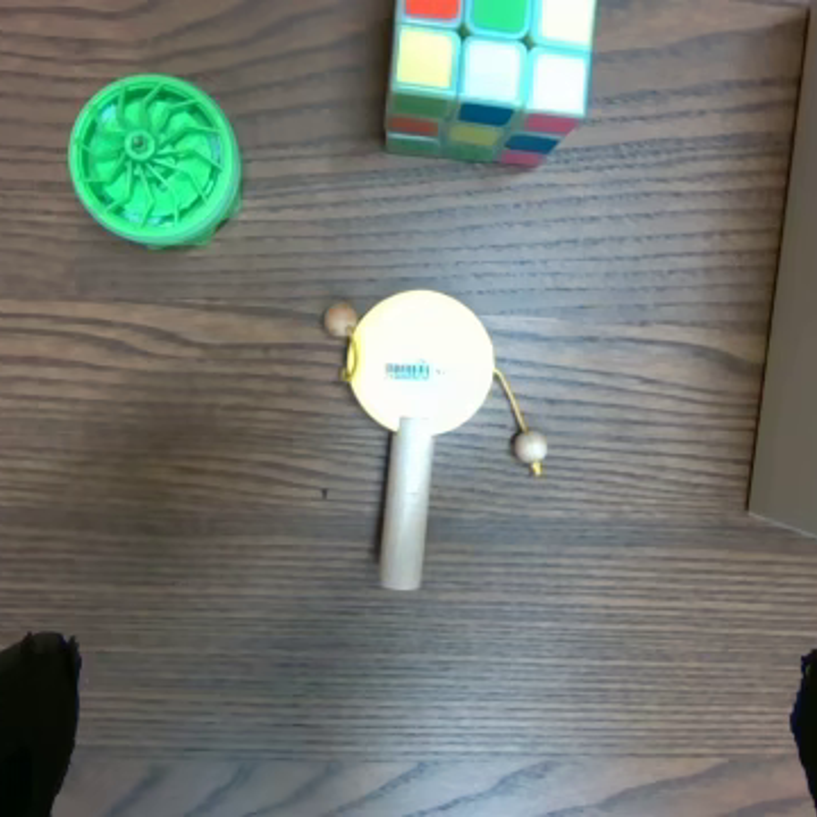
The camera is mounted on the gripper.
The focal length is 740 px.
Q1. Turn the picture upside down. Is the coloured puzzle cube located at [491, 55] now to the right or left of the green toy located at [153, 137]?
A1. left

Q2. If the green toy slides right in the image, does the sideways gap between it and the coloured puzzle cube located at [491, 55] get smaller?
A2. yes

